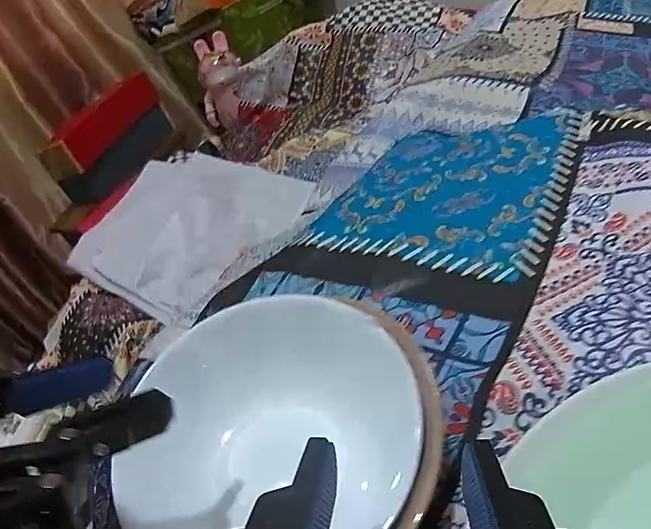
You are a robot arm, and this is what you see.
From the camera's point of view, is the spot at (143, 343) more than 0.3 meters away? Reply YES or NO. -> YES
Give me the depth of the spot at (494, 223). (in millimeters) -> 295 millimeters
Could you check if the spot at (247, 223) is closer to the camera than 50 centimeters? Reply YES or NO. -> NO
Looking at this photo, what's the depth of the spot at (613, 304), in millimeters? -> 207 millimeters
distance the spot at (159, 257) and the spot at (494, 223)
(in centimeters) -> 55.4 centimeters
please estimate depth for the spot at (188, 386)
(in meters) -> 0.231 meters
